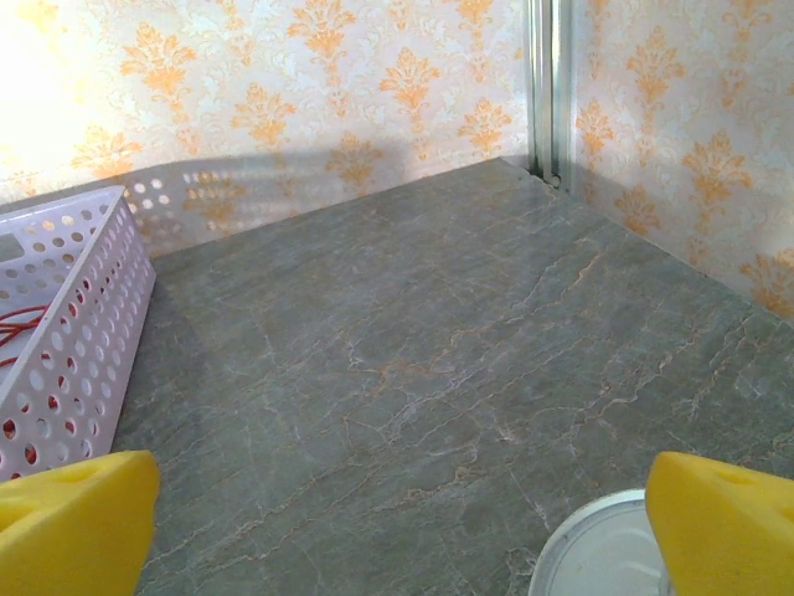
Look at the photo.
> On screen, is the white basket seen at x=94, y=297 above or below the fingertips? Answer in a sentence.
The white basket seen at x=94, y=297 appears above the fingertips in the picture.
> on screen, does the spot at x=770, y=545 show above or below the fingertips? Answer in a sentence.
In the picture, the spot at x=770, y=545 is below the fingertips.
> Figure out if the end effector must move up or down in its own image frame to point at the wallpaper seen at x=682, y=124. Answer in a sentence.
In my own camera frame, to point at the wallpaper seen at x=682, y=124 I have to go up.
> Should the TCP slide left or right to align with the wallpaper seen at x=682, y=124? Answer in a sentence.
With respect to the fingers, the wallpaper seen at x=682, y=124 is located on the right.
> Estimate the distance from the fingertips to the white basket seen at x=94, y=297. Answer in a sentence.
The white basket lies roughly 26.1 cm from the fingertips.
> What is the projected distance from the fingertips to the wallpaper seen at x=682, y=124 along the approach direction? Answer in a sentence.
The axial distance from the jaws to the wallpaper seen at x=682, y=124 is 31.2 cm.
